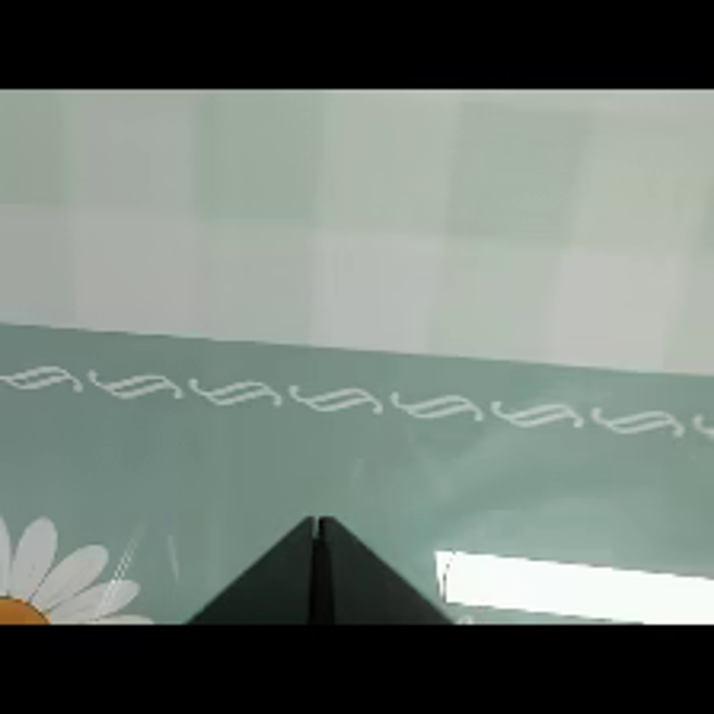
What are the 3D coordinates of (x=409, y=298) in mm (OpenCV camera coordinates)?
(35, -35, 260)

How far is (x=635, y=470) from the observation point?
28.3 cm

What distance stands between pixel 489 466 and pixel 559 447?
27 millimetres

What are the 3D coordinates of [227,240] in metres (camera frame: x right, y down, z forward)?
(-0.028, -0.054, 0.253)

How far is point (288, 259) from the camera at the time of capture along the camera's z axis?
25.5 cm

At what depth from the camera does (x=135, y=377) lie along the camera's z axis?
273 mm

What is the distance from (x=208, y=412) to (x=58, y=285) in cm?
7.1

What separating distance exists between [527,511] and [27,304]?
8.13 inches

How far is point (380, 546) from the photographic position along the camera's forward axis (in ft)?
0.985

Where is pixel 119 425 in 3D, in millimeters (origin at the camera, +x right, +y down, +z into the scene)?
(-73, 11, 281)

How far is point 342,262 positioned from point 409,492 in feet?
0.314

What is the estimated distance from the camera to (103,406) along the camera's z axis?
27.8cm

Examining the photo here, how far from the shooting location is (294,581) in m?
0.150

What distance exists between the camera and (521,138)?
9.36 inches

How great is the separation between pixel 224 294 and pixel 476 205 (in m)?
0.092

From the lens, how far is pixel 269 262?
0.256m

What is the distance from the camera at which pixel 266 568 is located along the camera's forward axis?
15.7 centimetres

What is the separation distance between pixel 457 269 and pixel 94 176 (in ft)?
0.420
